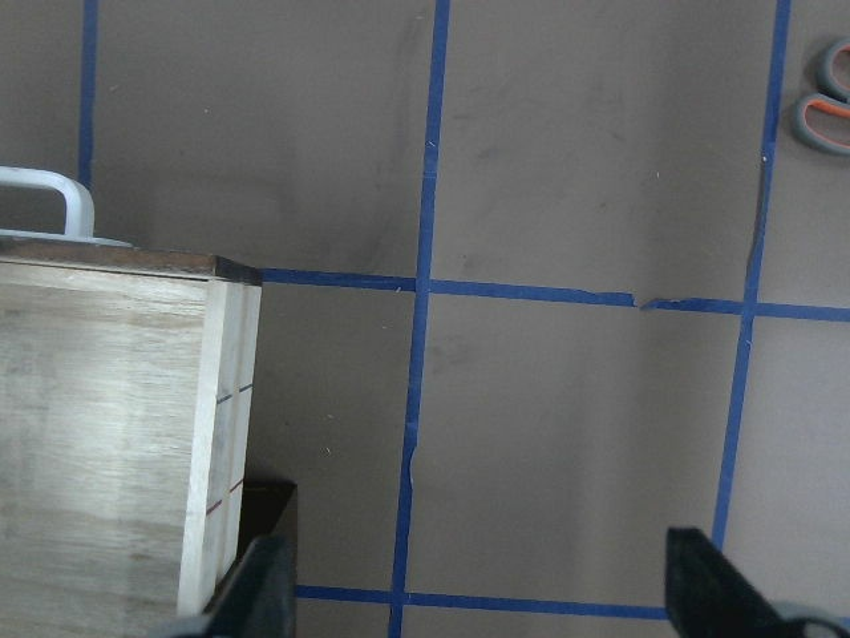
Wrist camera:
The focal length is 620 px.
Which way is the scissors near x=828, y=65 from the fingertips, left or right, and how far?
0.260 m to the right.
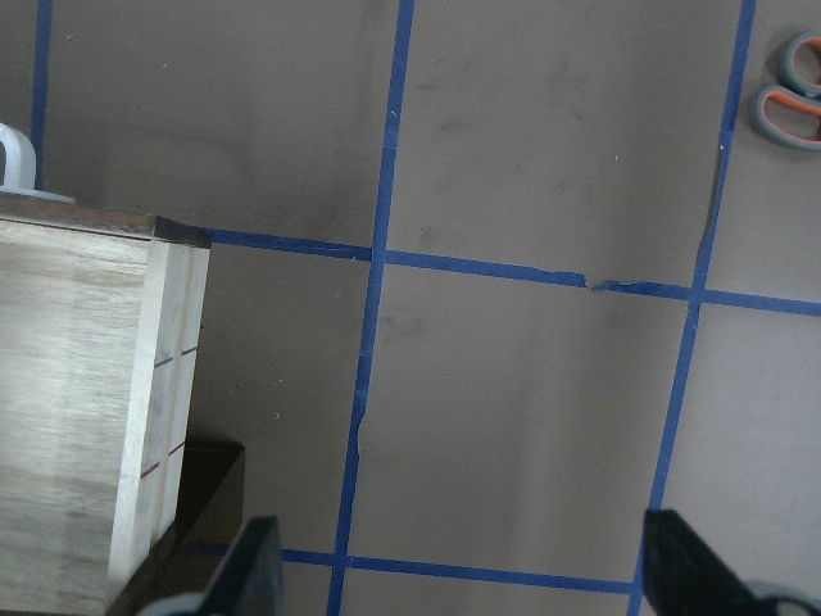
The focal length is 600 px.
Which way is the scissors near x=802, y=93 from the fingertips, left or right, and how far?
0.261 m to the right.
